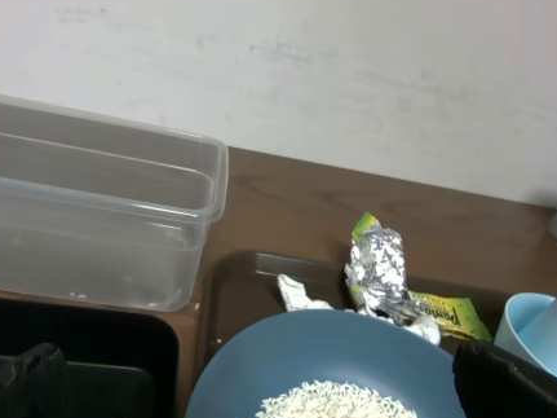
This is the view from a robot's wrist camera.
> For the log: distance between point (553,69) and point (253,152) (m)? Number only.
0.439
> What is the depth value of point (527,192) (m)? Number only.
0.706
> How far off is point (482,84) from point (274,307) (m)? Number only.
0.465
